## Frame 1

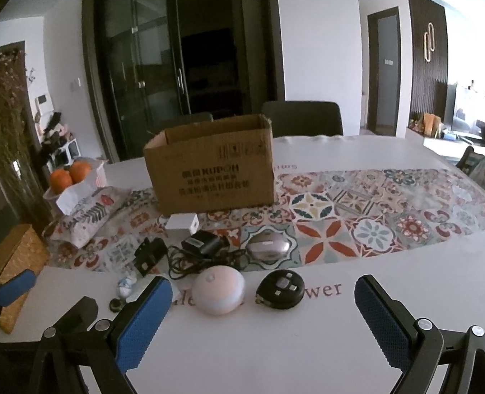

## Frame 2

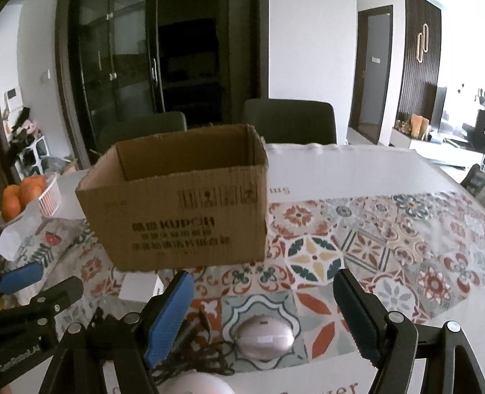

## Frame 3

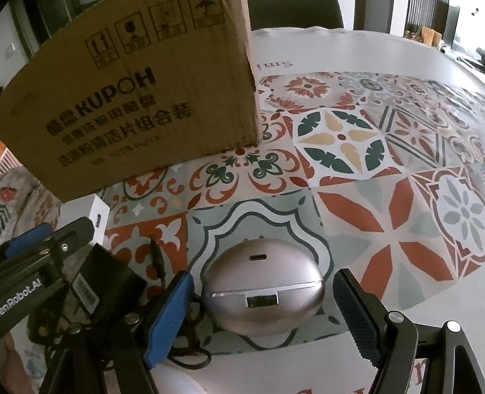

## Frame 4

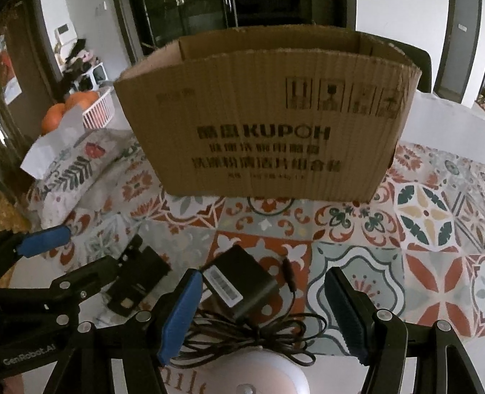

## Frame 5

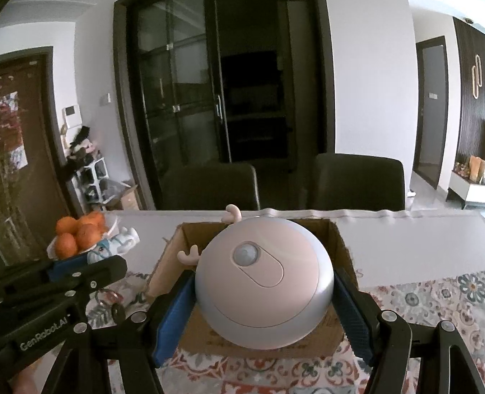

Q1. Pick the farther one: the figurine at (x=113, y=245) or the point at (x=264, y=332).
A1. The figurine at (x=113, y=245)

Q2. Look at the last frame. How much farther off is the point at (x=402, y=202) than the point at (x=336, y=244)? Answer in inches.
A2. 15 inches

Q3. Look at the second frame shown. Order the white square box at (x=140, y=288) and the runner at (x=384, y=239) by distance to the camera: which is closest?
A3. The white square box

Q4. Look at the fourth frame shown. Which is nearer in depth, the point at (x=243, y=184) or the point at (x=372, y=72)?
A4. The point at (x=372, y=72)

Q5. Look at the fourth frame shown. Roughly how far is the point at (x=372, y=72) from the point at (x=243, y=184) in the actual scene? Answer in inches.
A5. 6 inches

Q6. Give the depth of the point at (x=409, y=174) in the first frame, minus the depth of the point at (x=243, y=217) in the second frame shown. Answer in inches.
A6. 9 inches

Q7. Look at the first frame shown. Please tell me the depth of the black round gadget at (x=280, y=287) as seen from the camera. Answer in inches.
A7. 9 inches

